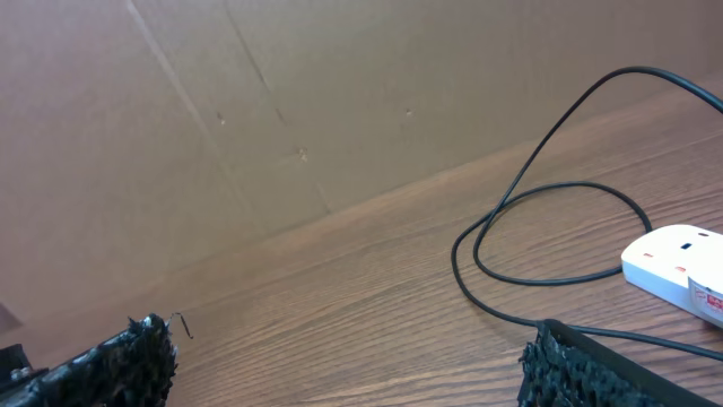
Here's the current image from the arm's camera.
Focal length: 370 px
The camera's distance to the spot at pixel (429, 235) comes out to 18.5 inches.
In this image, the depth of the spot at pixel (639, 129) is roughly 18.7 inches.
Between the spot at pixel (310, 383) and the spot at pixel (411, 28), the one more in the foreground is the spot at pixel (310, 383).
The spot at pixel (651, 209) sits 13.7 inches from the camera.
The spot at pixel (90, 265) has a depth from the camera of 30.4 inches.
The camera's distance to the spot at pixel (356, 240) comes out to 21.3 inches.
